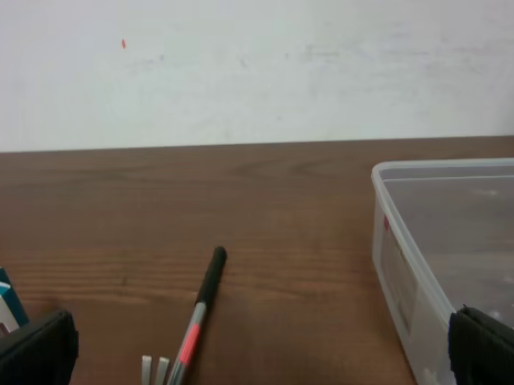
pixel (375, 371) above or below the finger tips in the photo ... Below
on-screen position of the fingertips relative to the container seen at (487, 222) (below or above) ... Below
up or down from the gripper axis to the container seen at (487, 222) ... Down
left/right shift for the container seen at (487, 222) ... Right 210mm
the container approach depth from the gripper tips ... 232mm
